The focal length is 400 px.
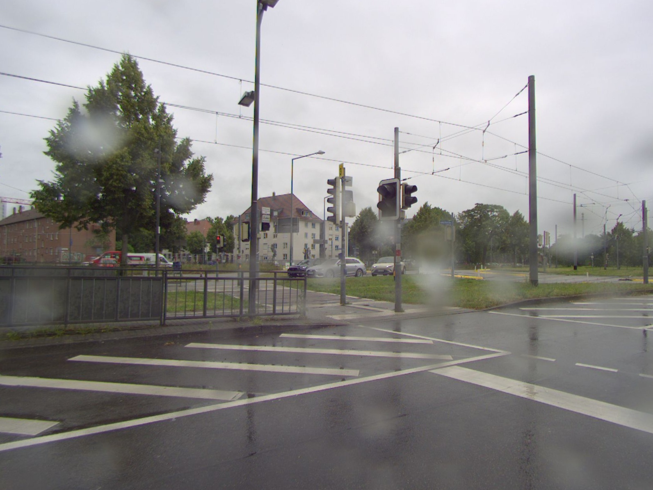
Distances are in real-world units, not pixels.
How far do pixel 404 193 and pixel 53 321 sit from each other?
7.51 m

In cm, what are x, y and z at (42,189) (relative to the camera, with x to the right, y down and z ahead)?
(-1799, -336, 2578)

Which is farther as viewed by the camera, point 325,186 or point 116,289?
point 325,186

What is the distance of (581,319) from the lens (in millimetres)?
8684

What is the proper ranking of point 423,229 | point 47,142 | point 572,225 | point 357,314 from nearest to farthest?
point 357,314
point 47,142
point 572,225
point 423,229

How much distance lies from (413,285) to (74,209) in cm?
2212

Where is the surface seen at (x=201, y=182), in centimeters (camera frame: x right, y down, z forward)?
(-899, -436, 2923)

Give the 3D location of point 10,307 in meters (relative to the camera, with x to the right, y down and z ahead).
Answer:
(-4.67, 0.90, 6.03)

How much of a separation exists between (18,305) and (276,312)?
14.2 feet

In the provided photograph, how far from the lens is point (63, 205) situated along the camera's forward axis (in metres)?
26.4

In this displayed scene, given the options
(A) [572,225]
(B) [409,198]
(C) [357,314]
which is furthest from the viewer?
(A) [572,225]

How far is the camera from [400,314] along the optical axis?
9.18 m

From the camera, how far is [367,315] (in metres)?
8.91

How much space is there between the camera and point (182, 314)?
8508mm

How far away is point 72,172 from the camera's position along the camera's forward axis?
25.5 m

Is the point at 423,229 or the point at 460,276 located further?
the point at 423,229

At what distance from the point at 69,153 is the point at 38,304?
24.0 m

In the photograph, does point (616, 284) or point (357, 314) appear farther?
point (616, 284)

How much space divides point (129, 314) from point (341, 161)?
7405 millimetres

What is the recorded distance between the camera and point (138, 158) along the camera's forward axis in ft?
82.8

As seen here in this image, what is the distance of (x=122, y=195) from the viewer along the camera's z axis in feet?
93.0

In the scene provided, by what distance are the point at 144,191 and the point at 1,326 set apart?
22631 mm

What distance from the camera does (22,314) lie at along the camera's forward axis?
20.1 ft
